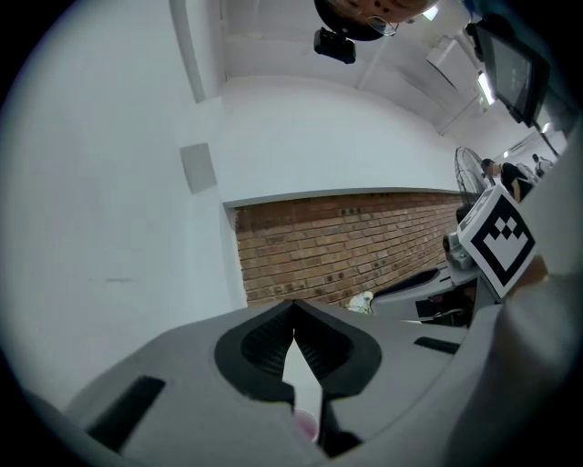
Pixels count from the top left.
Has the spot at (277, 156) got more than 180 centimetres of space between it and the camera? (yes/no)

no

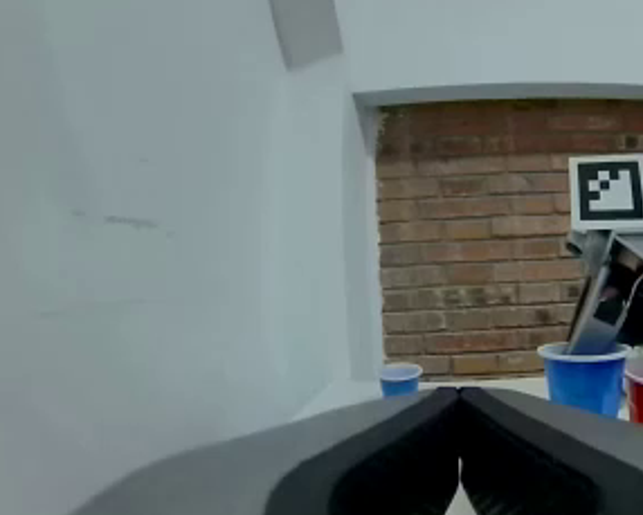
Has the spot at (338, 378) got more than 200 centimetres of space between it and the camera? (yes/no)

no

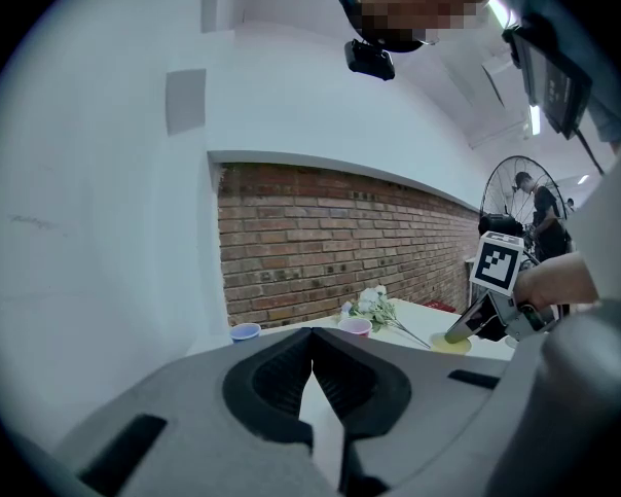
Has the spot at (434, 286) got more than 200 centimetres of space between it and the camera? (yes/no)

no

